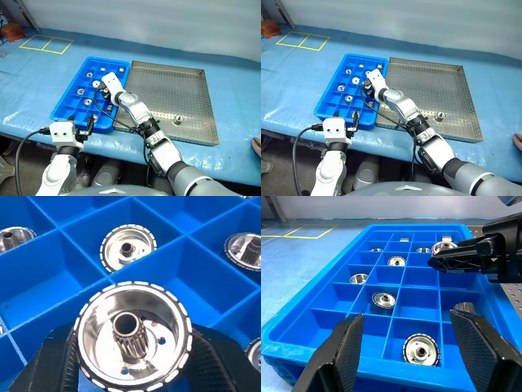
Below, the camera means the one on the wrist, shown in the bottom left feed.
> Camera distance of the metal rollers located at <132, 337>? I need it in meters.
From the lens, the metal rollers located at <132, 337> is about 0.082 meters away.
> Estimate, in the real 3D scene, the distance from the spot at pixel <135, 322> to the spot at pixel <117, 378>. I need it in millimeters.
As the crow flies, the spot at pixel <135, 322> to the spot at pixel <117, 378> is 17 millimeters.
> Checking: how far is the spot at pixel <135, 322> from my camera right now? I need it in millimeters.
In camera coordinates, the spot at pixel <135, 322> has a depth of 86 millimeters.
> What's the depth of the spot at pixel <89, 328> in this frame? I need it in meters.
The spot at pixel <89, 328> is at a depth of 0.090 meters.
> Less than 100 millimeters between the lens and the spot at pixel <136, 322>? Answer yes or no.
yes
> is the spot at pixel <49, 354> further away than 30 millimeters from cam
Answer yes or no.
yes
